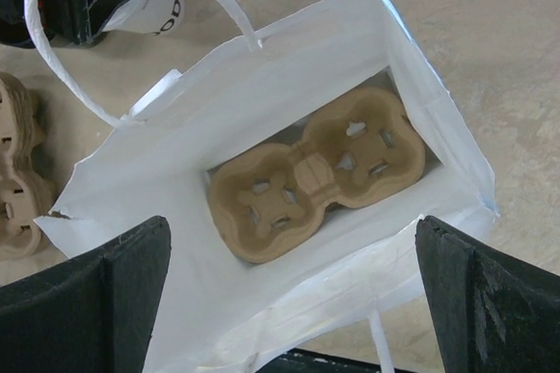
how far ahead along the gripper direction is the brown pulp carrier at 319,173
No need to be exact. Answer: 0.18 m
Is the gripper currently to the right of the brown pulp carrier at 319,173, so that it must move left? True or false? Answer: false
